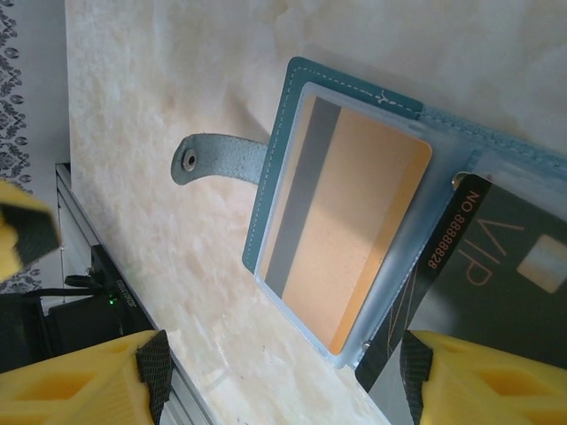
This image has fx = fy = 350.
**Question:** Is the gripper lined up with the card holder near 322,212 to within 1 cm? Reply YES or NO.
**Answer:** NO.

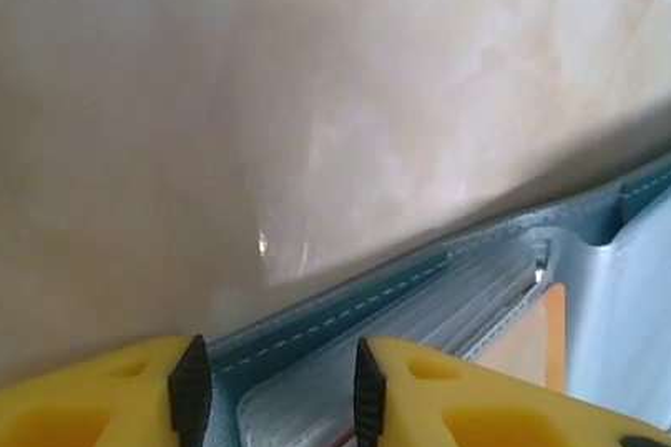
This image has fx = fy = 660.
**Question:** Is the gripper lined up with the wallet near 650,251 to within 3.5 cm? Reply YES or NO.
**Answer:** NO.

